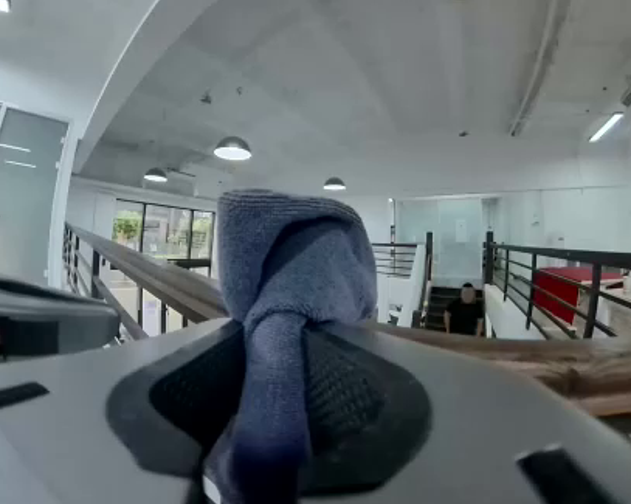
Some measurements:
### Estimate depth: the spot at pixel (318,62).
Roughly 297.0 cm.

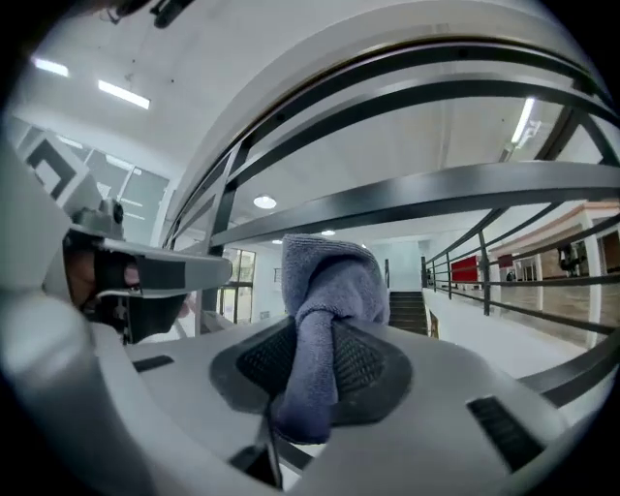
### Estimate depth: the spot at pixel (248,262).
Roughly 849.5 cm.

